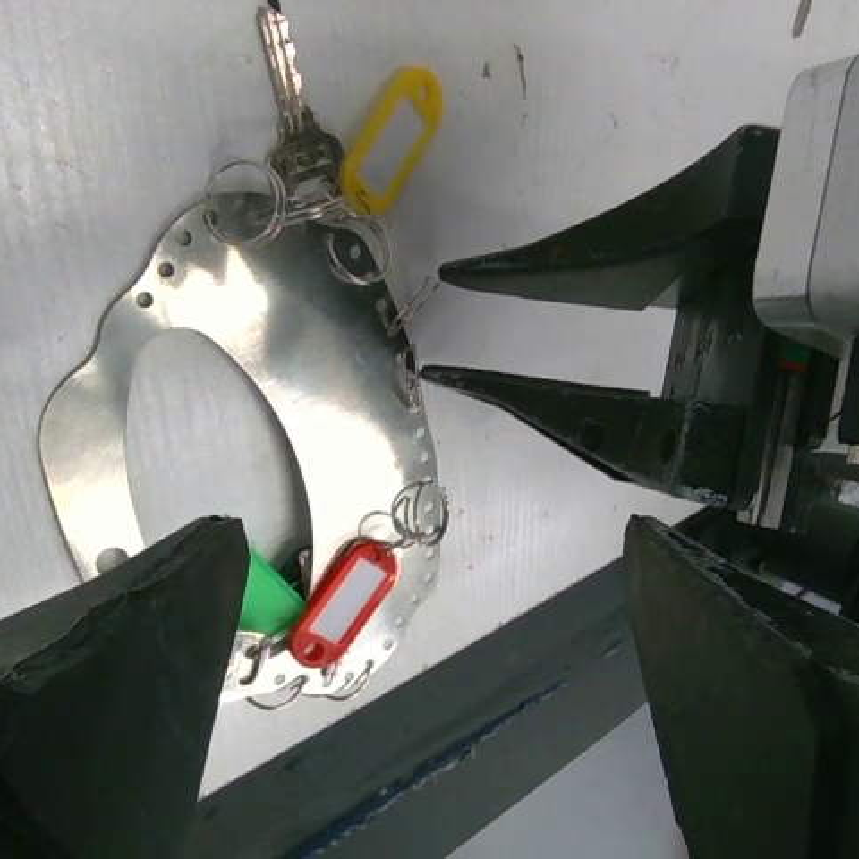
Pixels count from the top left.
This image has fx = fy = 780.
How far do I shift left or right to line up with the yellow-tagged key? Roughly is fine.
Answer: left by 17 mm
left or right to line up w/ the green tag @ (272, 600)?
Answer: left
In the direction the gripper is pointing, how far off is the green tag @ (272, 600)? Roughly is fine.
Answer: 41 mm
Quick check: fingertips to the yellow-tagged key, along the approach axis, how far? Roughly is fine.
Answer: 140 mm
